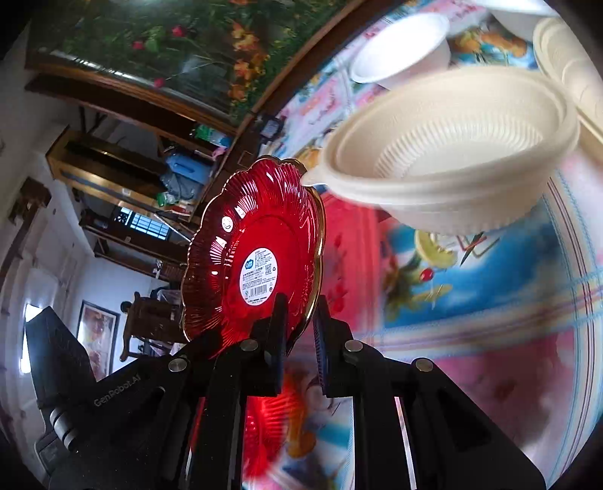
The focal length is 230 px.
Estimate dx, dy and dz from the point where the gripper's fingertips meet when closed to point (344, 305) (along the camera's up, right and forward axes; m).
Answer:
(-0.010, 0.035, 0.048)

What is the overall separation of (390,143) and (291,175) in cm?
7.4

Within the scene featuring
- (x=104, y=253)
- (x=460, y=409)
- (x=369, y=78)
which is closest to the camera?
(x=460, y=409)

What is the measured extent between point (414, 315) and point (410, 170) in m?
0.100

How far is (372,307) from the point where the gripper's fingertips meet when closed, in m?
0.057

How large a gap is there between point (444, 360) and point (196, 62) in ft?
4.857

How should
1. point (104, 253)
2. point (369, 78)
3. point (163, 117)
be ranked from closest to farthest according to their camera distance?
point (369, 78)
point (163, 117)
point (104, 253)

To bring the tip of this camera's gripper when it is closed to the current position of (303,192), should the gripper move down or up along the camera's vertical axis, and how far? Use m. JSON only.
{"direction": "up", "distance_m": 0.069}

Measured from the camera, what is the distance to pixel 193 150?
1425 millimetres

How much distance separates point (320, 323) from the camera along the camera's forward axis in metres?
0.093

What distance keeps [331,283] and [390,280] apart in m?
0.059

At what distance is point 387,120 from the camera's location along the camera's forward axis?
0.449 ft

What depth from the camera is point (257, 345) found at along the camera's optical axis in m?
0.079

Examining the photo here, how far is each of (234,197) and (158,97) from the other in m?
1.406

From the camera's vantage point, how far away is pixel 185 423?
5.0cm

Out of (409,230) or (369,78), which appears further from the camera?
(369,78)

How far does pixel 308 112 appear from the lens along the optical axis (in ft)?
1.255

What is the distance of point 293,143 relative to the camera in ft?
1.248

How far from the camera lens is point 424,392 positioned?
0.176ft

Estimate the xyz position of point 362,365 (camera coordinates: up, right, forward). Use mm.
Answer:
(-39, 21, 67)

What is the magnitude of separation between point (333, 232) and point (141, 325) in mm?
1285

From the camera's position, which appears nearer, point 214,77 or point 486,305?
point 486,305

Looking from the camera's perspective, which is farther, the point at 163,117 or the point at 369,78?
the point at 163,117

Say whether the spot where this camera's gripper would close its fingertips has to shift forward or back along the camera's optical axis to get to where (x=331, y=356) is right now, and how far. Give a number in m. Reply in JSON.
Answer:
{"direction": "back", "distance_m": 0.054}

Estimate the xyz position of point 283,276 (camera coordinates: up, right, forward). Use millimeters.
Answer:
(-20, -10, 153)

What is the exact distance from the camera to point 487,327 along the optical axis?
0.085 metres

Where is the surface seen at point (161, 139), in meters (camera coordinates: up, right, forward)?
(0.896, -1.138, 1.547)
